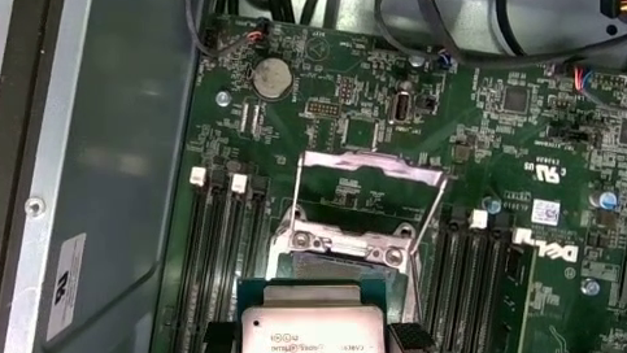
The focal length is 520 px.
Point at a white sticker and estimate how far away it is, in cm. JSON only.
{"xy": [64, 293], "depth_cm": 15.7}
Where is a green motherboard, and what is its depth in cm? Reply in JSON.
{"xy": [575, 173], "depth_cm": 25.3}
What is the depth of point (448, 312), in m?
0.252
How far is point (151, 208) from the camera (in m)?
0.236
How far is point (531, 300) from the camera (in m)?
0.252
